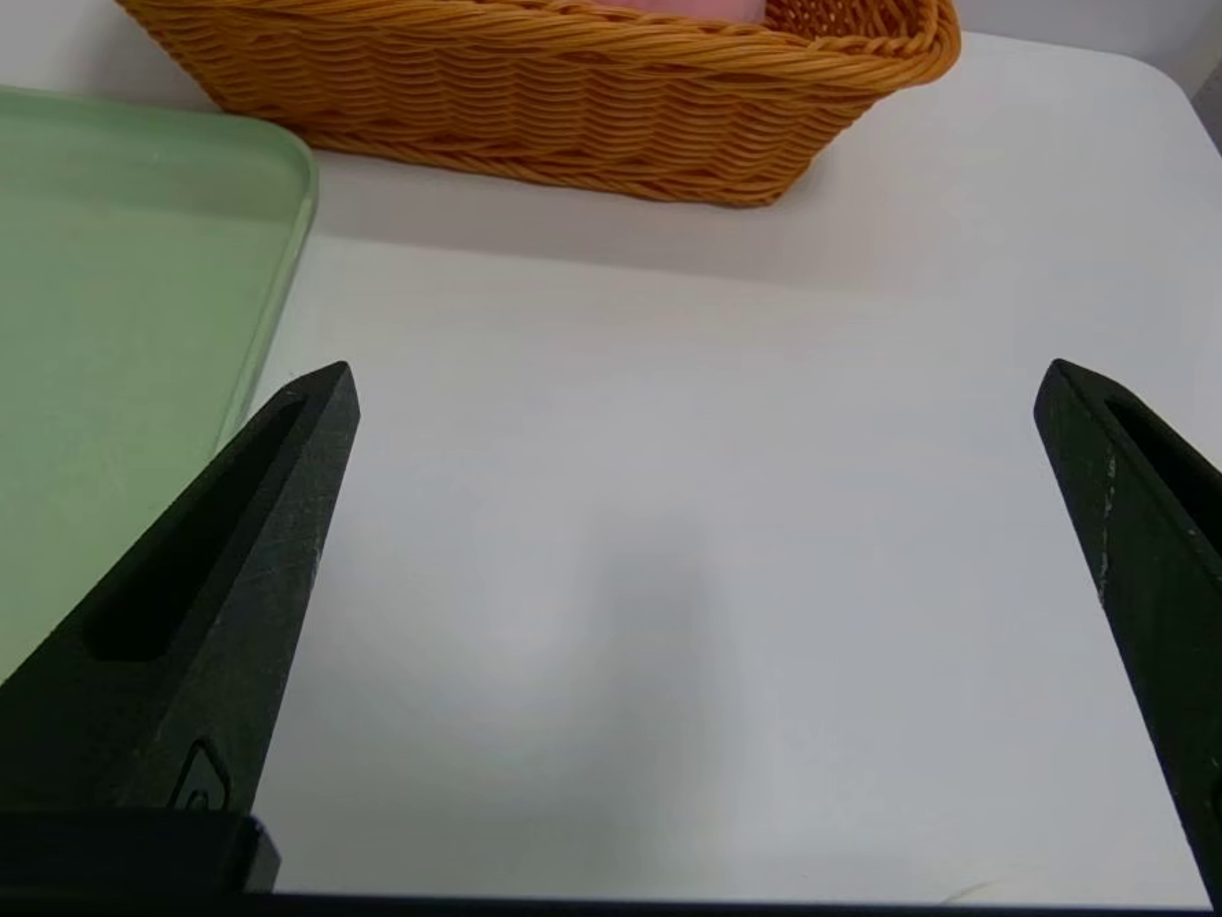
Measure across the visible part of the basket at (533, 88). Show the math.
Actual size ≈ 26.1 cm
Edge pixels: (181, 67), (949, 67)
Apparent size = 949 - 181 = 768 px
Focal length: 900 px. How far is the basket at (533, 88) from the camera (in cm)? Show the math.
Depth = focal length × actual size / apparent size = 900 × 26.1 / 768 = 30.6 cm
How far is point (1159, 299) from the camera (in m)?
0.374
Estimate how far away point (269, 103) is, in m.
0.330
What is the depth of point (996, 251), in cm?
37.8
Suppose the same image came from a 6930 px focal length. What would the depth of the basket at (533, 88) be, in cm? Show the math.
Depth = focal length × actual size / apparent size = 6930 × 26.1 / 768 = 235.5 cm
